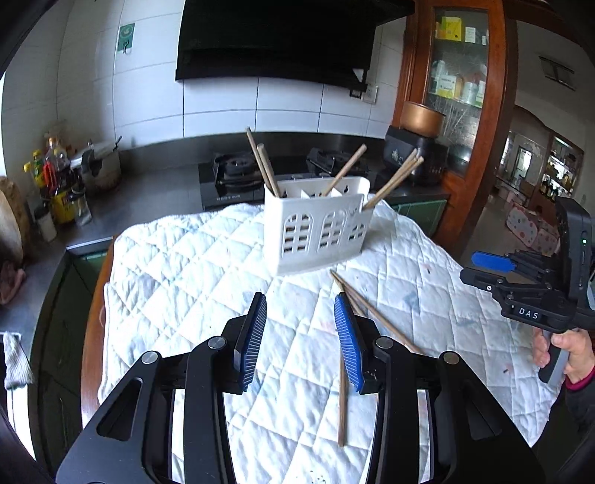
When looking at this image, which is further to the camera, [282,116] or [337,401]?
[282,116]

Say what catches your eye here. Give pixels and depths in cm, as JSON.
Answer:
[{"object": "black gas hob", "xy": [230, 179], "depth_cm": 72.5}, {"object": "white plastic utensil holder", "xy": [319, 227], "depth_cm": 35.5}, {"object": "copper pot", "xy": [422, 120], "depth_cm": 82.7}, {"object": "white quilted cloth", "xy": [193, 268], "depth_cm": 37.4}]

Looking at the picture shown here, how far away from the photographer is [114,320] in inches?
9.99

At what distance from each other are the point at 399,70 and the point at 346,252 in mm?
1322

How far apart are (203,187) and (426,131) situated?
96.2 cm

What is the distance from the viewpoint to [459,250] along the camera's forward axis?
114.7cm

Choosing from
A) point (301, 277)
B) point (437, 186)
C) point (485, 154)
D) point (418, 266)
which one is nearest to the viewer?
point (301, 277)

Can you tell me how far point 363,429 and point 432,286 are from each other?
30.4 centimetres

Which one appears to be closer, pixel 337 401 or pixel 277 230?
pixel 337 401

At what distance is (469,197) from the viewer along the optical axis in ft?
2.965

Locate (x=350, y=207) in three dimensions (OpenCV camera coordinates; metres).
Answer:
(0.080, -0.054, 0.356)

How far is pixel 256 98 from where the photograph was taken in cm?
87.0

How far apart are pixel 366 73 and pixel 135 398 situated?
4.280 ft

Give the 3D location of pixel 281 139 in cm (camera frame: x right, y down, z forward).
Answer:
(-8.8, -48.0, 101.5)

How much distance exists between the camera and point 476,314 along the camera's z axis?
0.332 meters

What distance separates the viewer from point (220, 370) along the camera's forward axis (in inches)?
2.43

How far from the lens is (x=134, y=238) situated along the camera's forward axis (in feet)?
1.367

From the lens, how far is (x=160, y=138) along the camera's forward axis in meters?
0.788
